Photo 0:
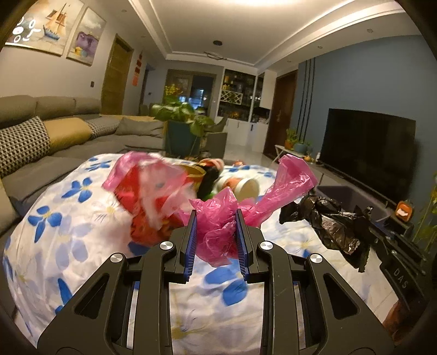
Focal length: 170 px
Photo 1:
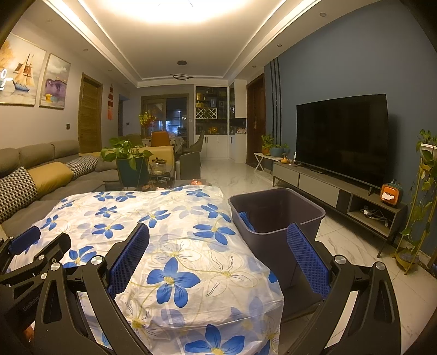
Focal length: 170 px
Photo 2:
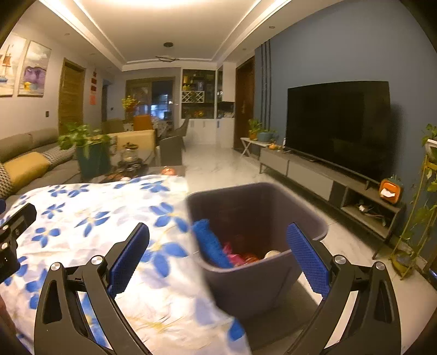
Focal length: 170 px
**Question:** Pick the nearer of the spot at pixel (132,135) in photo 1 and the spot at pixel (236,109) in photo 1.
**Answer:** The spot at pixel (132,135) in photo 1.

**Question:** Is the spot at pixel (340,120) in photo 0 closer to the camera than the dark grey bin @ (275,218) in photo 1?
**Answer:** No.

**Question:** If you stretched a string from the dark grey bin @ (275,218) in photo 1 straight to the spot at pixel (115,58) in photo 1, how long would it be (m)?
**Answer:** About 3.97 metres.

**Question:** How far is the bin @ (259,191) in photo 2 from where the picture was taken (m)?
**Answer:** About 0.42 metres.

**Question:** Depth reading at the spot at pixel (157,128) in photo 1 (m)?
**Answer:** About 4.85 metres.

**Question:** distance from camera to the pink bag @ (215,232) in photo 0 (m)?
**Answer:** About 0.11 metres.

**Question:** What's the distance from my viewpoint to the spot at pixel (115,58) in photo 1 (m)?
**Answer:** About 2.37 metres.

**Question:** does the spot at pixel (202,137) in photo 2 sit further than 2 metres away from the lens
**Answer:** Yes.

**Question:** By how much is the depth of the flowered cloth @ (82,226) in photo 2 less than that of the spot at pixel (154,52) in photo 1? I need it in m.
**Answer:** 2.32 metres.

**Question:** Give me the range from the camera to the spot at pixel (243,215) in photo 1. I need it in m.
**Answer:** About 0.41 metres.

